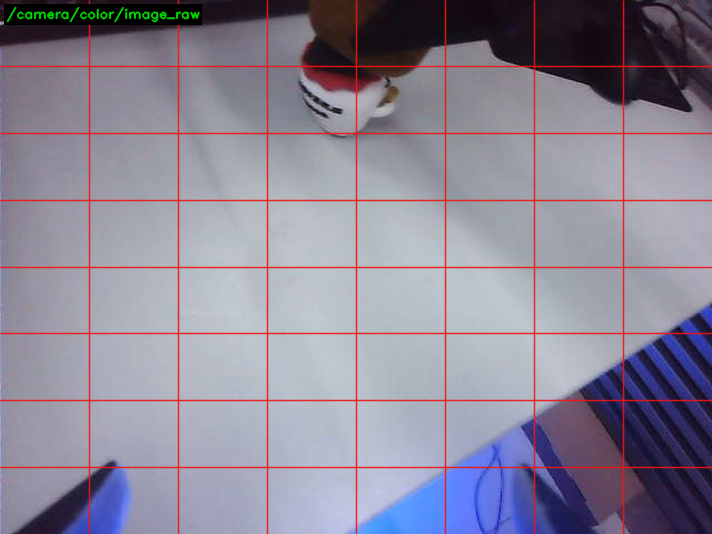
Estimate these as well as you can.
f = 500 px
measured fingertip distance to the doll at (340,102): 24.6 centimeters.
